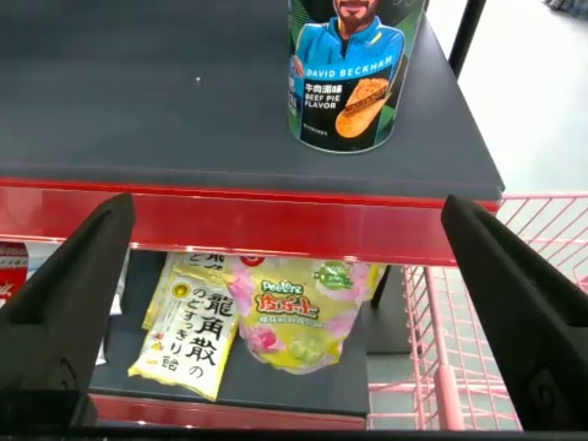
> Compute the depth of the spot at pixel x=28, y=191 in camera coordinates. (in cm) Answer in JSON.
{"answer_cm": 22.0}
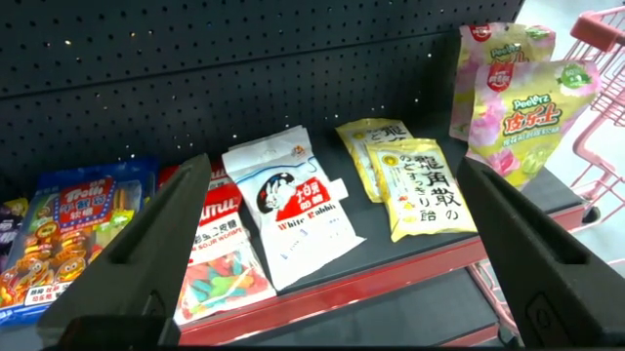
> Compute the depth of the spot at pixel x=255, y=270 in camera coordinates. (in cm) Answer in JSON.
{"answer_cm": 41.2}
